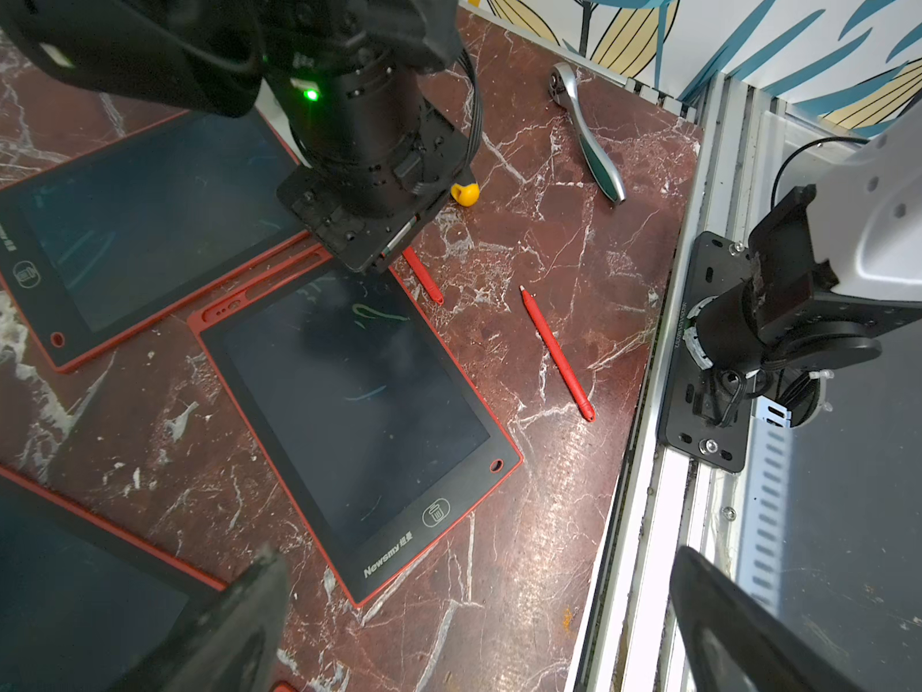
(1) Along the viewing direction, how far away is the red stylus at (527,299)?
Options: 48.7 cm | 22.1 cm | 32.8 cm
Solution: 32.8 cm
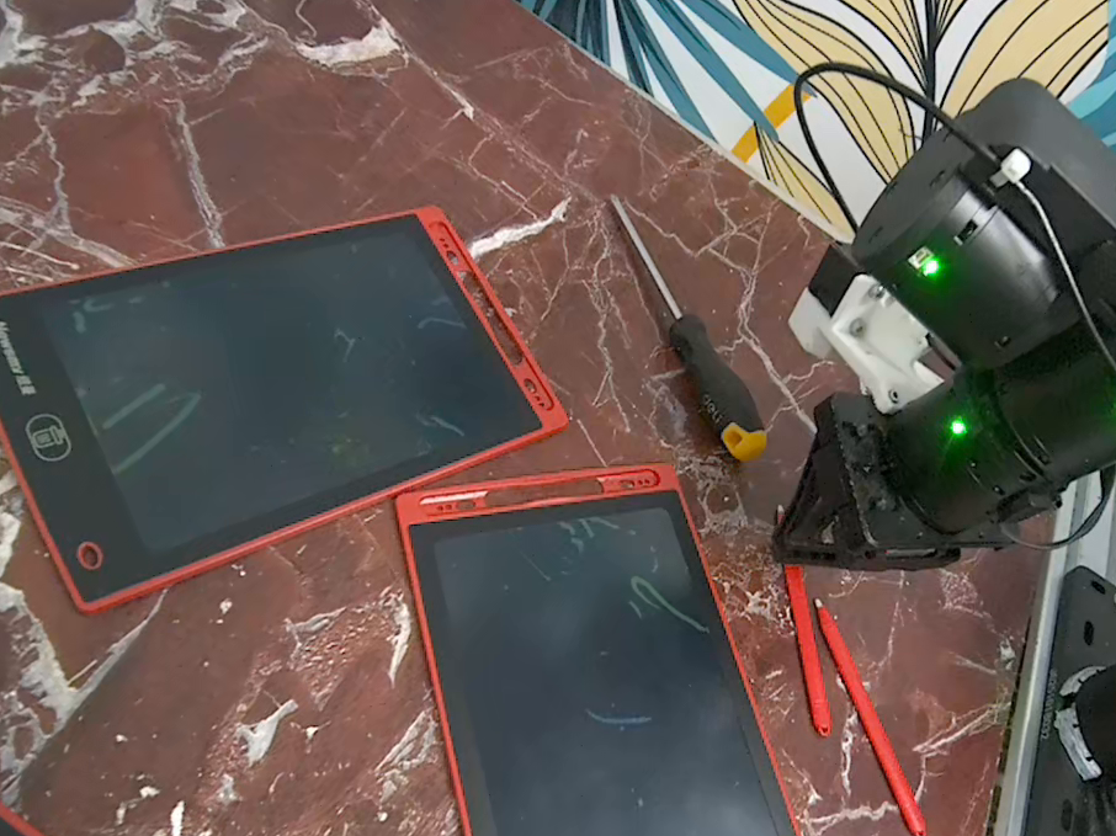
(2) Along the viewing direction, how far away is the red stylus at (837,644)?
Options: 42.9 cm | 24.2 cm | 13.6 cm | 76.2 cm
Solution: 42.9 cm
